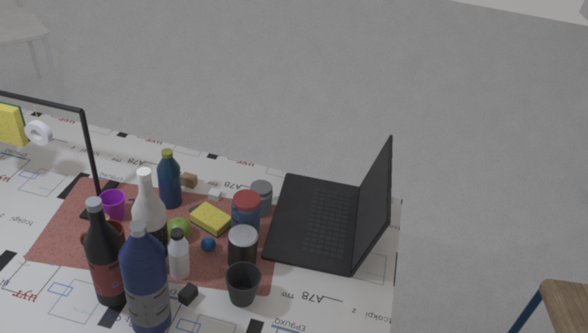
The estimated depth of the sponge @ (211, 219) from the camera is 1290 mm.
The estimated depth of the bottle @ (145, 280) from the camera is 917 mm.
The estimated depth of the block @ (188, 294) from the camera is 1102 mm.
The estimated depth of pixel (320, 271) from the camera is 1229 mm.
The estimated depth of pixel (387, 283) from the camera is 1226 mm.
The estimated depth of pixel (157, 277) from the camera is 930 mm.
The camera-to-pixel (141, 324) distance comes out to 1009 mm.
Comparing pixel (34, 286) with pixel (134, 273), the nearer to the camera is pixel (134, 273).
